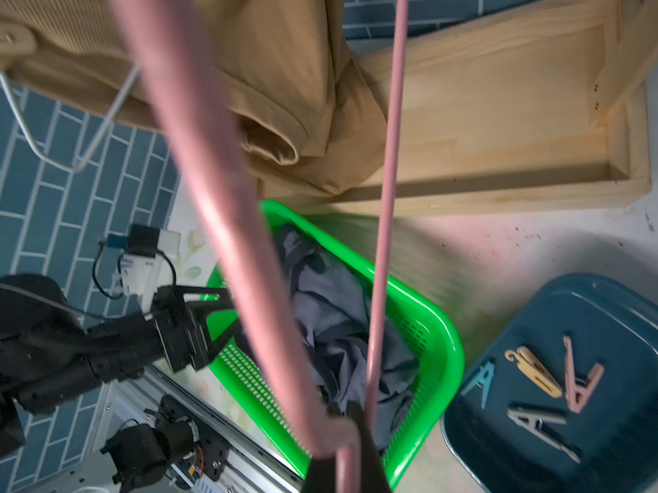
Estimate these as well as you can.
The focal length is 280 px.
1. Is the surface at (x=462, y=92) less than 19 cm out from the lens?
no
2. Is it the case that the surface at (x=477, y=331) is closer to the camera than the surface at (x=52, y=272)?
yes
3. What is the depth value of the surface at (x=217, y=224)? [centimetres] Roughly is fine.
5
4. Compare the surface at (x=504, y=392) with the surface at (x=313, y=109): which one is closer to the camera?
surface at (x=313, y=109)
